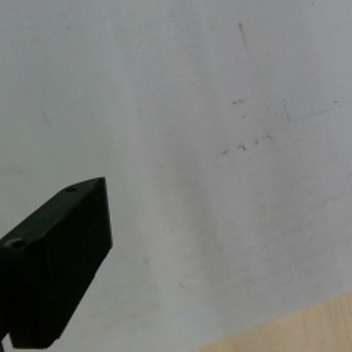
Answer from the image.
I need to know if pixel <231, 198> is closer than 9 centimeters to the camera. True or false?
False
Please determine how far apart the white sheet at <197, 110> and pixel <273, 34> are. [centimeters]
It comes to 6 centimeters.
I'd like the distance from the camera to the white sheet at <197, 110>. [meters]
About 0.19 meters.
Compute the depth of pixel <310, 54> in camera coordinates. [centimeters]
About 19 centimeters from the camera.
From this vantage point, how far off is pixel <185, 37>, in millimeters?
About 186 millimeters from the camera.
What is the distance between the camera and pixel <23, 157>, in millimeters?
It's 196 millimeters away.
